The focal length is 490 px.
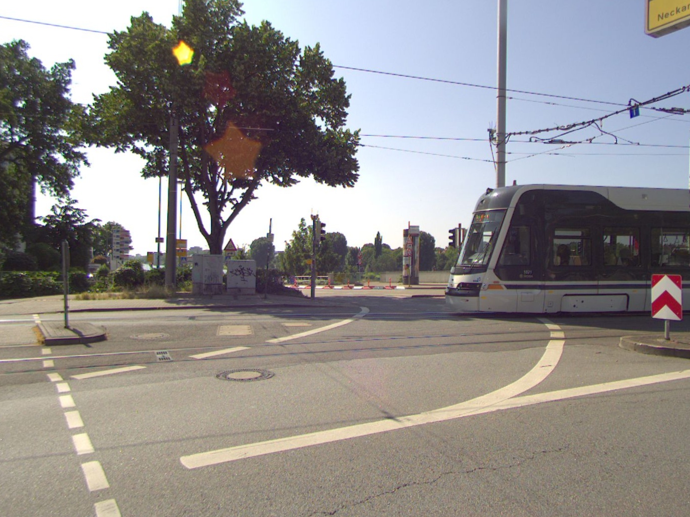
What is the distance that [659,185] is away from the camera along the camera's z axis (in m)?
14.8

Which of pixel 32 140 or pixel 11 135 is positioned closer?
pixel 32 140

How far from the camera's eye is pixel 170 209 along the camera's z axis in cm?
1963

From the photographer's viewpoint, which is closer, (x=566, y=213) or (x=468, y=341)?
(x=468, y=341)

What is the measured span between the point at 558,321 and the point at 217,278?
500 inches

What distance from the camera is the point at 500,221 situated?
14.5 metres

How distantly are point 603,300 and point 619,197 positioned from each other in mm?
2829

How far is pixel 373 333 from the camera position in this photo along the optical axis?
9729 millimetres

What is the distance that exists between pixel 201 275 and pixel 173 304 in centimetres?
430

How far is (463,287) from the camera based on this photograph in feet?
46.7

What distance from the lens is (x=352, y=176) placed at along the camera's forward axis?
2578 centimetres

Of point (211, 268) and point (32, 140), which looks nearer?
point (211, 268)

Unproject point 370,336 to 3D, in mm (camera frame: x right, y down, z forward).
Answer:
(475, 1437, 9542)

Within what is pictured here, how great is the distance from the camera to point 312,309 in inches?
554

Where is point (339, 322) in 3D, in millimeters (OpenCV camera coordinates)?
(-137, 1383, 11173)

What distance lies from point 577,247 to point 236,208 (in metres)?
16.7

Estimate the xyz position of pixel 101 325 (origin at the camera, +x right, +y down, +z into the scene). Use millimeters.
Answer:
(-4874, 1287, 9618)

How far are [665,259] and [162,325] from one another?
14.2 metres

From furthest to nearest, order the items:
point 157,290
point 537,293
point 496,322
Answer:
point 157,290
point 537,293
point 496,322

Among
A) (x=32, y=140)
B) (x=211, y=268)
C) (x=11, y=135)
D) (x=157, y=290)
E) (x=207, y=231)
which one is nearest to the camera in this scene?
(x=157, y=290)

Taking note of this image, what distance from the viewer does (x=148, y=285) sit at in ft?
60.7

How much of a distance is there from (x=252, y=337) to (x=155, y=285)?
11.1 m

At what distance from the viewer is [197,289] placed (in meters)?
19.1
